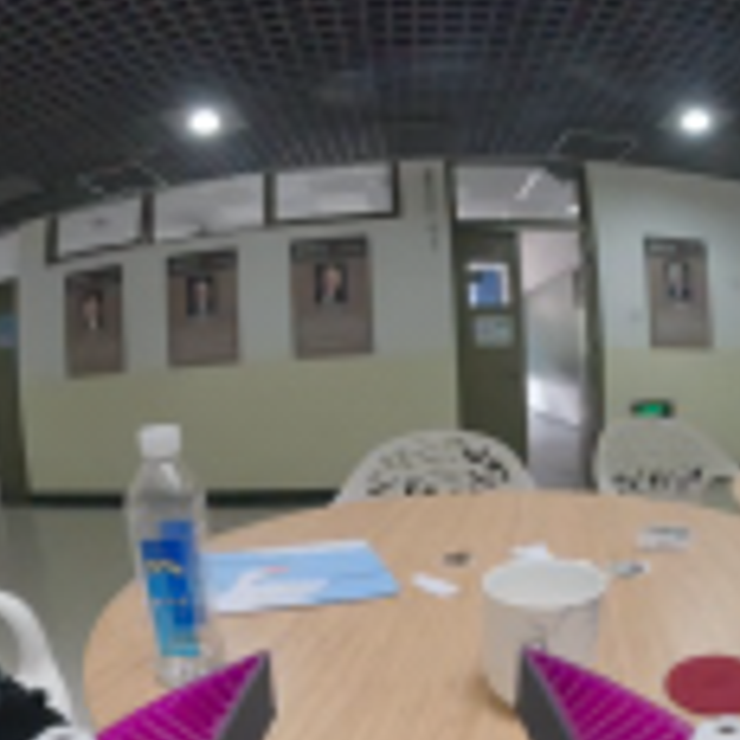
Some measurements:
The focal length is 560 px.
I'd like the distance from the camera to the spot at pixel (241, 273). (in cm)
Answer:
Around 448.6 centimeters.
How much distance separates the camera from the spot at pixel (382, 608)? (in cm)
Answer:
Around 56.1 centimeters.
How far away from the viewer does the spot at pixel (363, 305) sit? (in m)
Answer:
Around 4.457 meters.
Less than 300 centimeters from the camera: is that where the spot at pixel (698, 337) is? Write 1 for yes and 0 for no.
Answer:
0
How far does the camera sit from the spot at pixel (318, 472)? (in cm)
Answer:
Around 450.0 centimeters.
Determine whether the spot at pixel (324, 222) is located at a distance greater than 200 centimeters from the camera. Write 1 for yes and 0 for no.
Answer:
1
